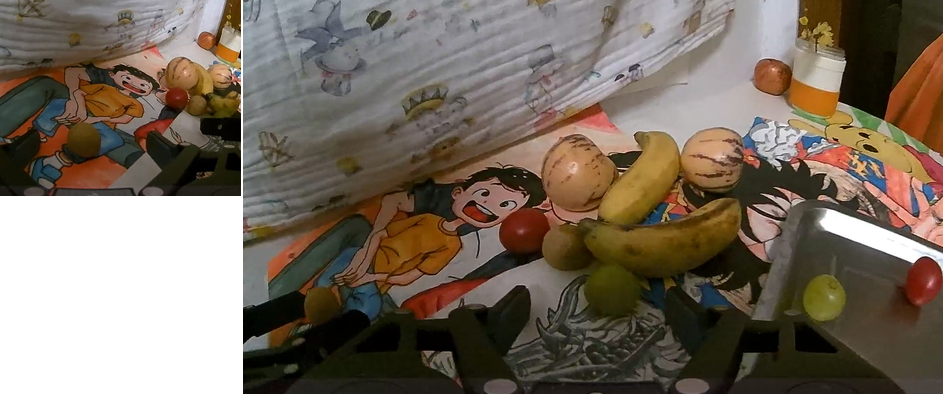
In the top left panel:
[request] Please give distance of the surface at x=112, y=123 from the orange drawing located at x=15, y=110. A rough figure will do.
[reply] 10 centimetres
[request] For this image, determine the depth of the brown round fruit located at x=84, y=140. A rough figure will do.
[reply] 15 centimetres
[request] What's the distance to the surface at x=173, y=166 from the camera position? A rough figure will do.
[reply] 8 centimetres
[request] Estimate the distance from the camera to the surface at x=46, y=91. A rough figure will do.
[reply] 21 centimetres
[request] How far are the surface at x=46, y=91 and the brown round fruit located at x=84, y=140 from each other? A rough figure will do.
[reply] 9 centimetres
